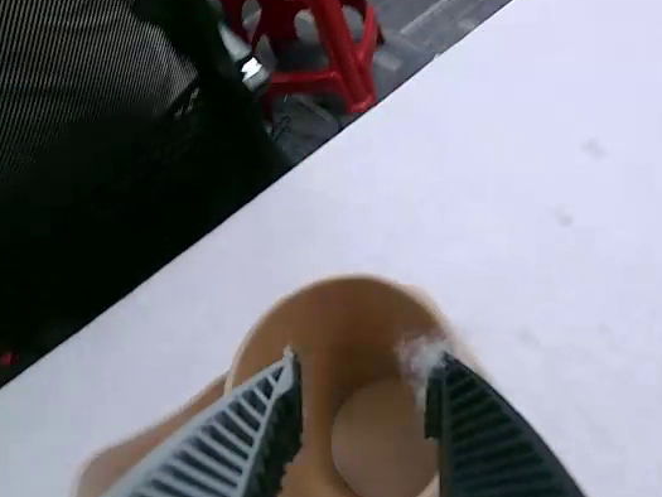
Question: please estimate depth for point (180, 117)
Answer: Roughly 689 millimeters from the viewpoint.

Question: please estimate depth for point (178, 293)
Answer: Roughly 438 millimeters from the viewpoint.

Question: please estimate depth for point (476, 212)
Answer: Roughly 410 millimeters from the viewpoint.

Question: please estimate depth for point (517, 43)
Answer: Roughly 487 millimeters from the viewpoint.

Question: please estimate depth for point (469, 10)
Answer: Roughly 1618 millimeters from the viewpoint.

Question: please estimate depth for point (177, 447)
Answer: Roughly 98 millimeters from the viewpoint.

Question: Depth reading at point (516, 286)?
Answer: 372 millimeters from the camera.

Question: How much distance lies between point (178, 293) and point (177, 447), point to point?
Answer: Around 352 millimeters, point to point.

